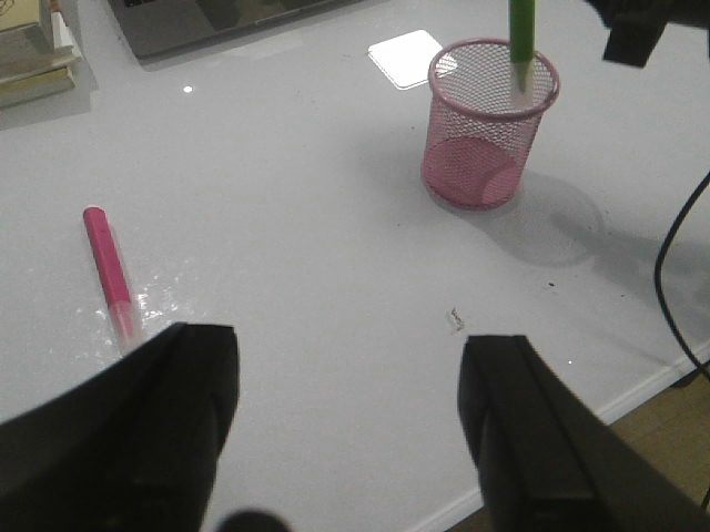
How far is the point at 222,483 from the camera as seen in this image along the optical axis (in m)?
0.31

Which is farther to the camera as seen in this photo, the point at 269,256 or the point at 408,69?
the point at 408,69

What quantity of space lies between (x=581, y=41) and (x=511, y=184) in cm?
24.5

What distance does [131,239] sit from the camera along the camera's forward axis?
0.42 meters

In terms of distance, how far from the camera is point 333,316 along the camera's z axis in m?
0.38

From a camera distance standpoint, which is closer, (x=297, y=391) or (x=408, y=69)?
(x=297, y=391)

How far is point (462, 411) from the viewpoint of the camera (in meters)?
0.11

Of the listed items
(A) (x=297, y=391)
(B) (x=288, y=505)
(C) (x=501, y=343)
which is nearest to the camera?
(C) (x=501, y=343)

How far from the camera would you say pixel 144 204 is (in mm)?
441

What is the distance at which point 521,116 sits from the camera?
0.35m

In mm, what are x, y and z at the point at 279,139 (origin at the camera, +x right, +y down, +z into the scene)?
(-68, -91, 484)

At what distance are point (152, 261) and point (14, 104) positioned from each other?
0.24m

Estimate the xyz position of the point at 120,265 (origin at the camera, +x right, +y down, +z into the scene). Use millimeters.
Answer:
(-170, 17, 394)

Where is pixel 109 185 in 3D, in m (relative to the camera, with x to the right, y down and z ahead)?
(-0.204, -0.046, 0.454)

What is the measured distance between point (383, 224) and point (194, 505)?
1.145 feet

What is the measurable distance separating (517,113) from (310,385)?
22.0cm

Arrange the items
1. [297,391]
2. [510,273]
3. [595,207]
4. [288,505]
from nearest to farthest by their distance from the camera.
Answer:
1. [288,505]
2. [297,391]
3. [510,273]
4. [595,207]

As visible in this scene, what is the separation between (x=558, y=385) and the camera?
9.5 cm

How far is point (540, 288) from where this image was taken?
0.39 metres

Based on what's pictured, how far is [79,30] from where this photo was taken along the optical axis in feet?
1.93

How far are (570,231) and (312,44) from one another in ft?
1.06

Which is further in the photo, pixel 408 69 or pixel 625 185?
pixel 408 69

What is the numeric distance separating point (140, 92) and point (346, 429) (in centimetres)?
37.8
